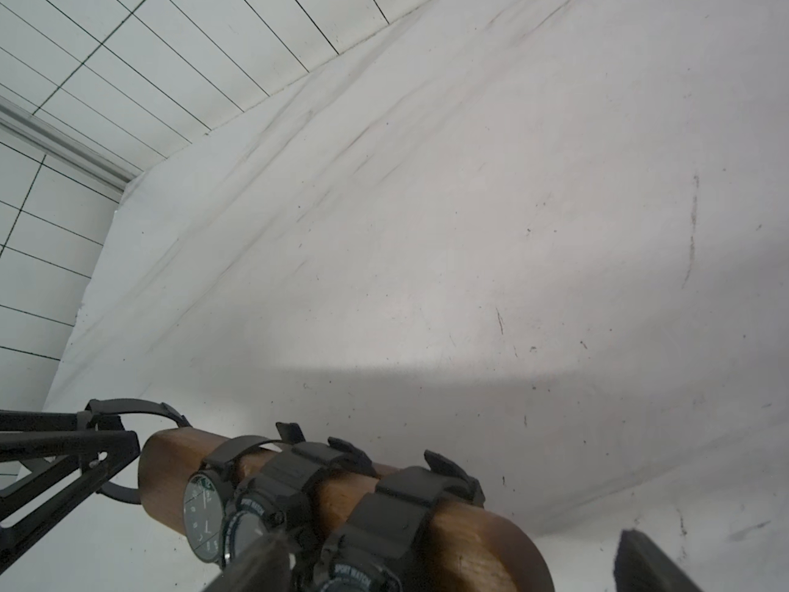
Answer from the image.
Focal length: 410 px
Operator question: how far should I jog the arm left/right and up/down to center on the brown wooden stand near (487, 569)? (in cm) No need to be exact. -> right by 1; down by 3
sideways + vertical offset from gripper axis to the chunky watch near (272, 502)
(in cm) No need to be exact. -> left by 7; down by 5
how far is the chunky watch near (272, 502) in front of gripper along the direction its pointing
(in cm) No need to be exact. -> 5
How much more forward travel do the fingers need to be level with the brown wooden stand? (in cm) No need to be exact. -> 2
